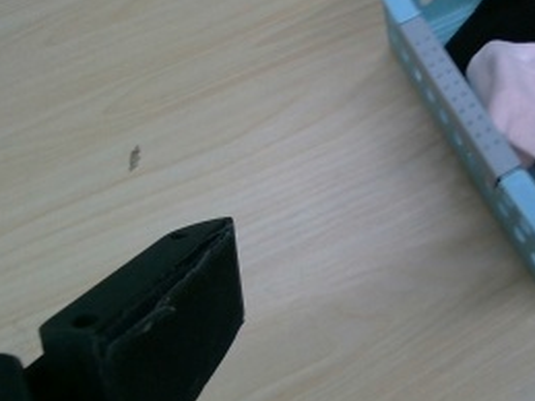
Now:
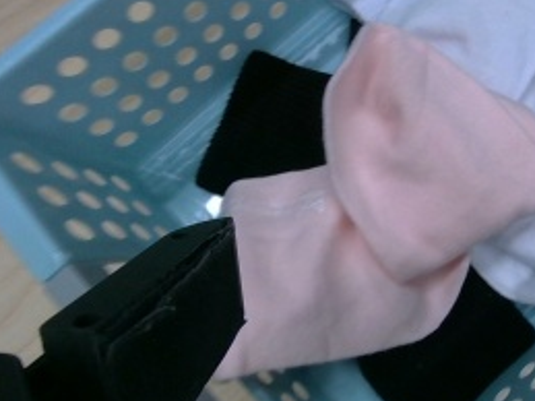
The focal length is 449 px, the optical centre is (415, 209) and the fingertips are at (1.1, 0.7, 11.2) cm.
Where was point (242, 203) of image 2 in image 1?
[501, 49]
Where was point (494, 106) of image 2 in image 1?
out of view
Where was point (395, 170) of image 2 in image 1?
out of view
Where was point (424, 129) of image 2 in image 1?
out of view
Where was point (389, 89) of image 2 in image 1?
out of view
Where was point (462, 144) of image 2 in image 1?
out of view
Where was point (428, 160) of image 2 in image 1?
out of view
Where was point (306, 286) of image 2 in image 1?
out of view
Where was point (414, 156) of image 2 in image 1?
out of view
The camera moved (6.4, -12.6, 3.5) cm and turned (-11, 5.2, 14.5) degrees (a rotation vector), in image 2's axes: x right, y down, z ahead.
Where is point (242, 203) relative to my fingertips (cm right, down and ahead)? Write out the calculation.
Same point in image 1: (501, 49)
Lens distortion: small
Without the rotation = (501, 49) rotated by (11, -5.2, -14.5) degrees = (408, -67)
Shift in y = -67 − 203 = -270 px
Pixels from centre = -67 − 209 = -276 px
Depth = (focal length × move down − pixels from centre × move ahead) / shift = (449 × (-12.6) − (-276) × 3.5) / (-270) = (-5657.4 − (-966)) / (-270) = -4691.4 / (-270) = 17.4 cm
Right of the camera = (x − centre x) × depth / focal length = (242 − 415) × 17.4 / 449 = -6.7 cm
Down from the camera = (y − centre y) × depth / focal length = (203 − 209) × 17.4 / 449 = -0.2 cm
From the fingertips = (right, down, depth) − fingertips = (-6.7, -0.2, 17.4) − (1.1, 0.7, 11.2) = (-7.8, -0.9, 6.2) cm
Is that point where the fingertips would close? no
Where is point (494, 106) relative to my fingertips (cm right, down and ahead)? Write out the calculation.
Same point in image 1: out of view, so can't triangulate
Depth ≈ 17.3 cm
Right of the camera = (x − centre x) × depth / focal length = (494 − 415) × 17.3 / 449 = 3.0 cm
Down from the camera = (y − centre y) × depth / focal length = (106 − 209) × 17.3 / 449 = -4.0 cm
From the fingertips = (right, down, depth) − fingertips = (3.0, -4.0, 17.3) − (1.1, 0.7, 11.2) = (1.9, -4.7, 6.1) cm
Is that point where the fingertips would close? no
